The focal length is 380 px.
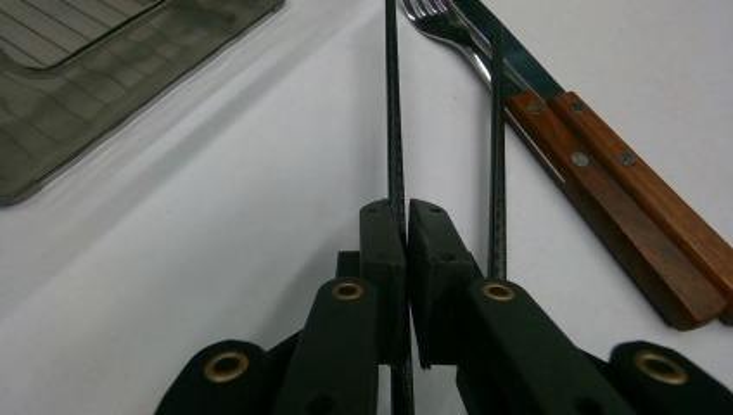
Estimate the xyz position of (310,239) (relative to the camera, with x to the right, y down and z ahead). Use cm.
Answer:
(-1.9, 1.1, 12.6)

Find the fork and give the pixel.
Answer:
(433, 16)

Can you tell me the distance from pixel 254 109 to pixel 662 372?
146mm

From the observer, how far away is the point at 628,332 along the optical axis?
116 mm

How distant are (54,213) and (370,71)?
130 mm

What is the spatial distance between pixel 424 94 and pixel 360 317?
0.398ft

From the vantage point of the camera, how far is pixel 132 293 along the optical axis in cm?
11.4

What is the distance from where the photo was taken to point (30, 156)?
0.429ft

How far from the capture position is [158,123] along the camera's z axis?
0.478 feet

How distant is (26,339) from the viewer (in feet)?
0.348

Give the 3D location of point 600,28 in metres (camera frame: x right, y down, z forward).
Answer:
(0.119, -0.091, 0.190)

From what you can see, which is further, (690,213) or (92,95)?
(92,95)

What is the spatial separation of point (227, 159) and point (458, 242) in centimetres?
9.5

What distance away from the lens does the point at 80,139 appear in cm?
13.5

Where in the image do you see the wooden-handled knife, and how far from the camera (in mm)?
[604,185], 129 mm

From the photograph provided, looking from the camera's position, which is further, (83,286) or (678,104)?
(678,104)

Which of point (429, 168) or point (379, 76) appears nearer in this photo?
point (429, 168)

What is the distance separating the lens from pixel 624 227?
0.121m

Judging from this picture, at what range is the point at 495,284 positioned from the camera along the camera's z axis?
0.238 ft
